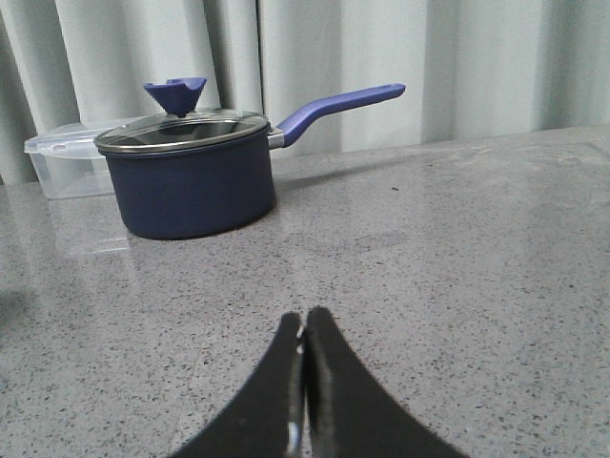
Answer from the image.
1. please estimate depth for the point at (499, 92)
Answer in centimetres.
68.7 cm.
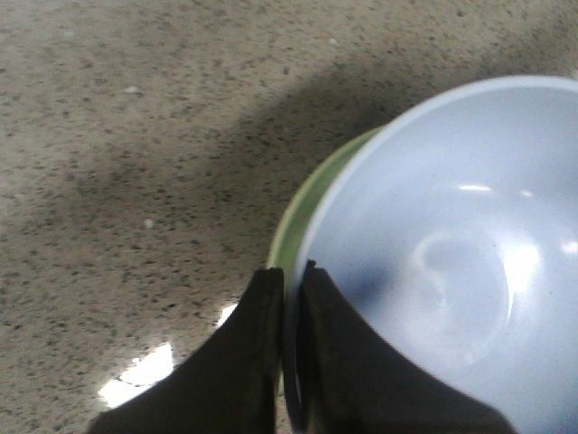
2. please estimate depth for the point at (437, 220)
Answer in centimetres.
16.3 cm.
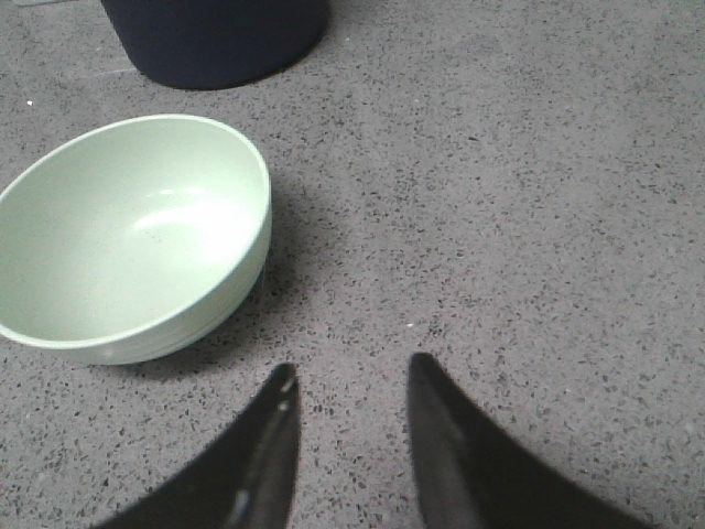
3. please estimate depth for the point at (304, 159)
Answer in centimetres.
33.2 cm.
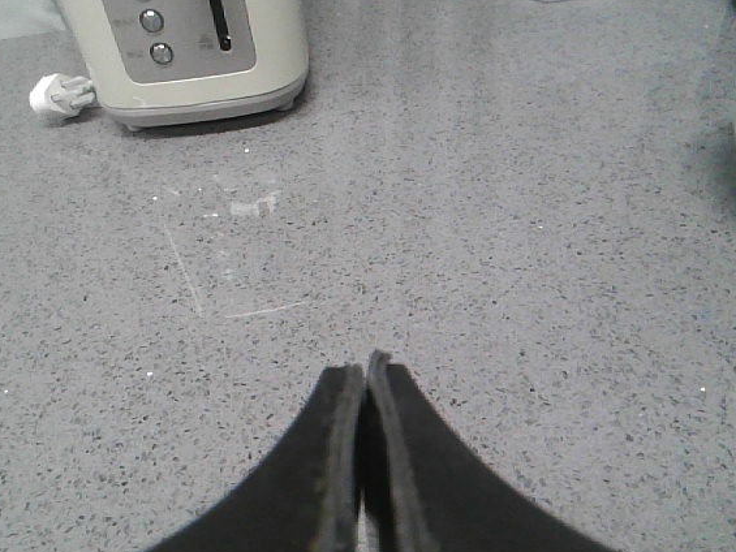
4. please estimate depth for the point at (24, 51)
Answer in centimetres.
58.7 cm.
